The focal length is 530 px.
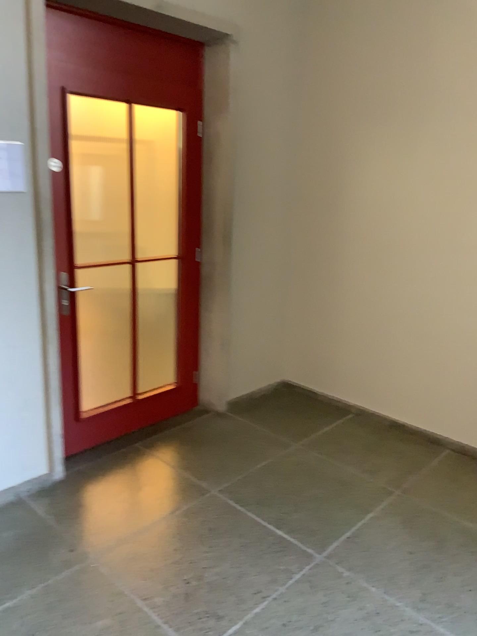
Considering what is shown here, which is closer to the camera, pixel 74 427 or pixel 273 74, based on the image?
pixel 74 427

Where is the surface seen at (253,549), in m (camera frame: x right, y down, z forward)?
(0.07, 1.06, 2.36)

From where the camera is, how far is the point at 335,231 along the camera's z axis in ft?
12.1

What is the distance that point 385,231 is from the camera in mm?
3422

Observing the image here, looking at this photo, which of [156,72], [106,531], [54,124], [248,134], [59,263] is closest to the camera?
[106,531]

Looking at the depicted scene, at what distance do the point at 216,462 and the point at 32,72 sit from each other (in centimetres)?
219

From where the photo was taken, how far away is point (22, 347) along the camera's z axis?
2.55 metres

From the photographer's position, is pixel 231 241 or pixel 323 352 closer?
pixel 231 241

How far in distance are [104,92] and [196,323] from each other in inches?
60.2

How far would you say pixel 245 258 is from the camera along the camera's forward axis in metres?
3.64

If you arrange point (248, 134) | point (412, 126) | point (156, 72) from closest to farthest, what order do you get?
1. point (156, 72)
2. point (412, 126)
3. point (248, 134)

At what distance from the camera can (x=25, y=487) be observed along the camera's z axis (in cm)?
267

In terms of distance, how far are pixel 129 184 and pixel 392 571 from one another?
234 centimetres

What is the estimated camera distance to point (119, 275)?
10.1 ft

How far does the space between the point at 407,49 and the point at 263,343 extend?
214cm

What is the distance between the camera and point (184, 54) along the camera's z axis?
10.2 feet

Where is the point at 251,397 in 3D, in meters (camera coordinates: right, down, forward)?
(0.10, 0.64, 3.93)

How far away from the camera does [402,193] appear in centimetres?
330

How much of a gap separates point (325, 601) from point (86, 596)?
3.06 ft

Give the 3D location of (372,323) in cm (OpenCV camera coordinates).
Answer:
(92, 8, 358)

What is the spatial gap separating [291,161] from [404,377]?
1695 millimetres

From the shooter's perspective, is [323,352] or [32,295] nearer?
[32,295]

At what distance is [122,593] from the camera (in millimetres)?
2064
